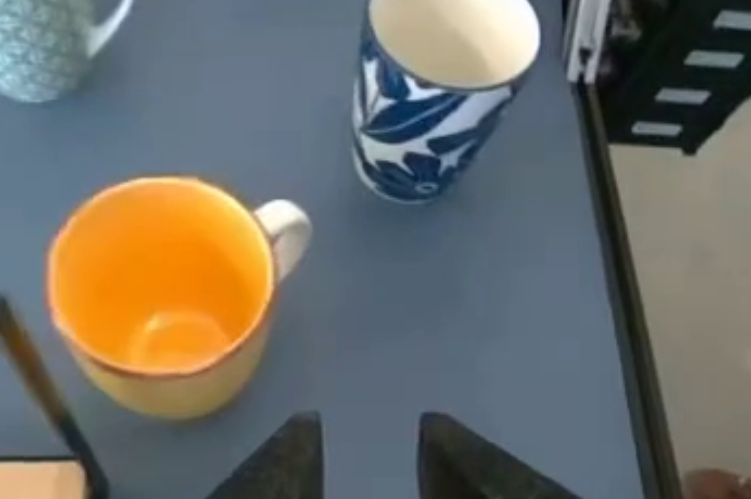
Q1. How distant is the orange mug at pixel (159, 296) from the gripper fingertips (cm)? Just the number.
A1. 24.5

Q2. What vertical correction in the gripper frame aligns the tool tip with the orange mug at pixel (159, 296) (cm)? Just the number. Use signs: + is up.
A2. -5.0

